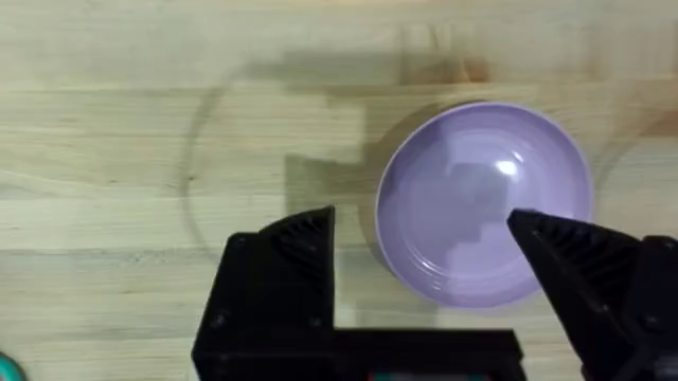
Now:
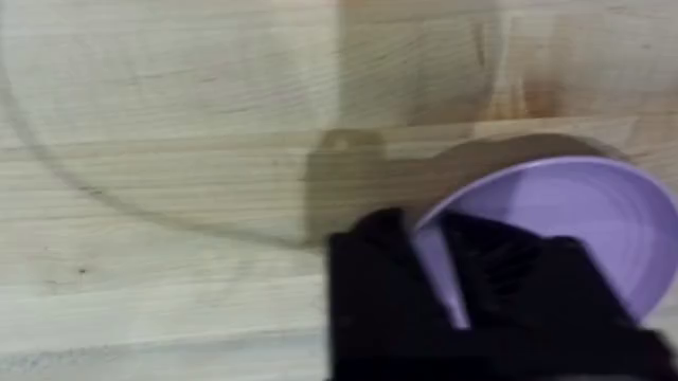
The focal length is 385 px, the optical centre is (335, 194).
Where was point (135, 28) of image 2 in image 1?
[256, 25]
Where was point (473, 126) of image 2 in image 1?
[437, 87]
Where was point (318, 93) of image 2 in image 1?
[346, 63]
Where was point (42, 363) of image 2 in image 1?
[142, 259]
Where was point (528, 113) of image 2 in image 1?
[469, 79]
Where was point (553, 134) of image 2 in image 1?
[488, 94]
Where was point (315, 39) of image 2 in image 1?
[346, 33]
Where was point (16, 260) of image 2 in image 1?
[153, 167]
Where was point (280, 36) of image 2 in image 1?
[328, 31]
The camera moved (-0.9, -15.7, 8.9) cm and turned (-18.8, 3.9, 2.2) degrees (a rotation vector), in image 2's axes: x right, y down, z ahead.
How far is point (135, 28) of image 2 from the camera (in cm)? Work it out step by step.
In image 1: (256, 25)
Lens distortion: small
With the camera's turn undone = (256, 25) rotated by (18.8, -3.9, -2.2) degrees = (194, -160)
Disparity in y = -160 - 28 = -188 px
Pixels from centre = -160 - 194 = -354 px
Depth = (focal length × move down - pixels from centre × move ahead) / disparity = (385 × (-15.7) - (-354) × 8.9) / (-188) = (-6044.5 - (-3150.6)) / (-188) = -2893.9 / (-188) = 15.4 cm
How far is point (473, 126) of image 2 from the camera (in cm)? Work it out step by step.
In image 1: (437, 87)
Lens distortion: small
With the camera's turn undone = (437, 87) rotated by (18.8, -3.9, -2.2) degrees = (416, -70)
Disparity in y = -70 - 126 = -196 px
Pixels from centre = -70 - 194 = -264 px
Depth = (focal length × move down - pixels from centre × move ahead) / disparity = (385 × (-15.7) - (-264) × 8.9) / (-196) = (-6044.5 - (-2349.6)) / (-196) = -3694.9 / (-196) = 18.9 cm
